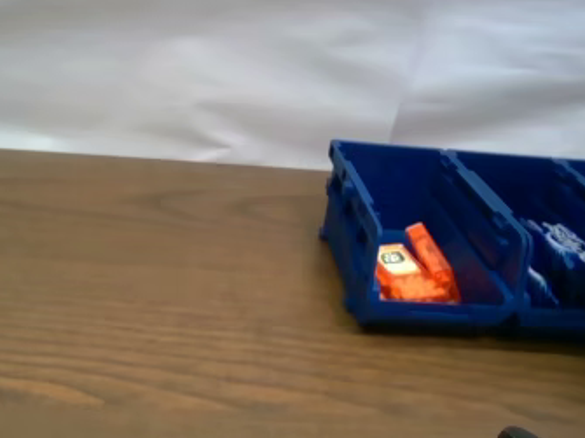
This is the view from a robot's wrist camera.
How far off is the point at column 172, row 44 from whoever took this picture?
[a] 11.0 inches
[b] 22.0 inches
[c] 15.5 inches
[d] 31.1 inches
[b] 22.0 inches
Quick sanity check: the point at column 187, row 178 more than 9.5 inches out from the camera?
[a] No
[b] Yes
[b] Yes
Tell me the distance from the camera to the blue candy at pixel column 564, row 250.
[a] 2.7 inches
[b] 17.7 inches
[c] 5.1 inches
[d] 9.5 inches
[b] 17.7 inches
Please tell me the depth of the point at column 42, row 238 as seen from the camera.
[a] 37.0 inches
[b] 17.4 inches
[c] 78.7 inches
[b] 17.4 inches
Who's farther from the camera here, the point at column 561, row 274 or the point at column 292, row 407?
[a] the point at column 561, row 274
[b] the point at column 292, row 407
[a] the point at column 561, row 274
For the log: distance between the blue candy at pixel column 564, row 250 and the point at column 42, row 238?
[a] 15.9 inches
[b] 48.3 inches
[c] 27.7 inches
[a] 15.9 inches
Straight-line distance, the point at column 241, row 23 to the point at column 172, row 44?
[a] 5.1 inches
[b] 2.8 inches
[b] 2.8 inches
